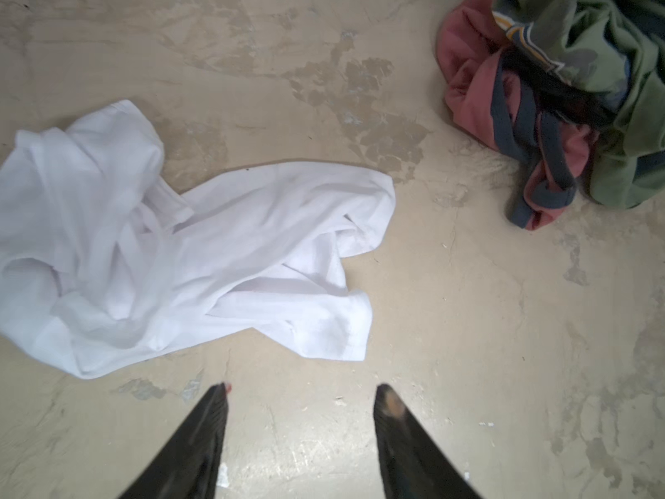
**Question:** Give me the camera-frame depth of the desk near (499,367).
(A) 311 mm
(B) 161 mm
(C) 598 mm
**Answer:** A

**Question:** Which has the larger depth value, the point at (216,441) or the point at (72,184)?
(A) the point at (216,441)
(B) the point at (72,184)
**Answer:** B

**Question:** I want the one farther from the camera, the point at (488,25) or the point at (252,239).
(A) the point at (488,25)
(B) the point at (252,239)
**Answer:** A

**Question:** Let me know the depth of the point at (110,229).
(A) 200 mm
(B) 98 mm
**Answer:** A

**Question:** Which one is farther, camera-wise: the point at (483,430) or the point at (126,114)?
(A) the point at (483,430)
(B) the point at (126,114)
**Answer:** A

